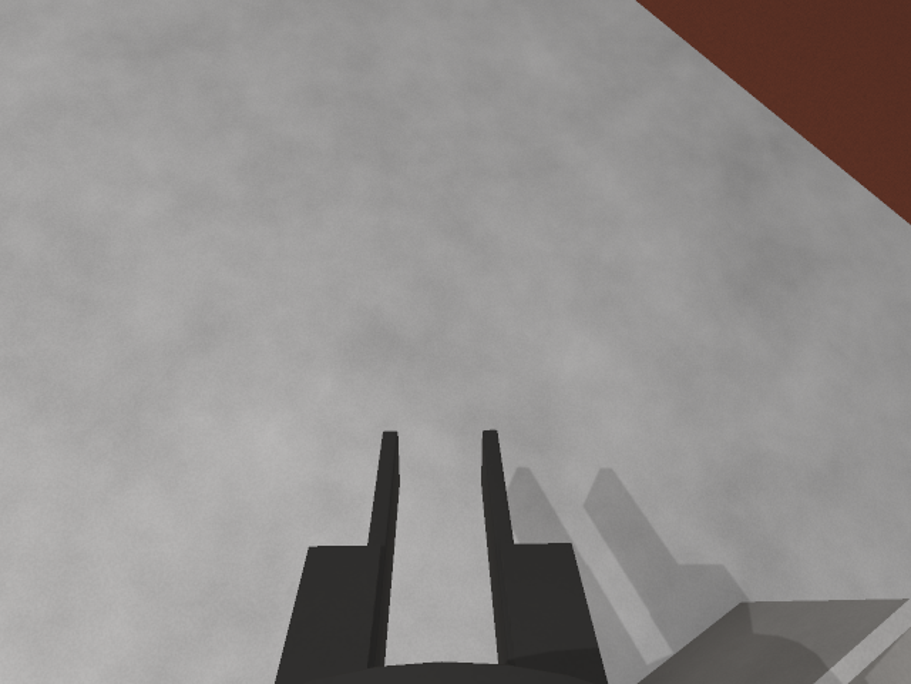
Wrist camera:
* **fingertips to pixel (x=93, y=39) along approach axis:** 184 mm
* **fingertips to pixel (x=595, y=371) along approach axis:** 101 mm
* **fingertips to pixel (x=469, y=385) along approach axis:** 89 mm
* **pixel (x=93, y=39) L-R distance from jaws:** 153 mm left
* **pixel (x=595, y=371) left/right of gripper:** Right
* **pixel (x=469, y=385) left-right relation to gripper:** Right
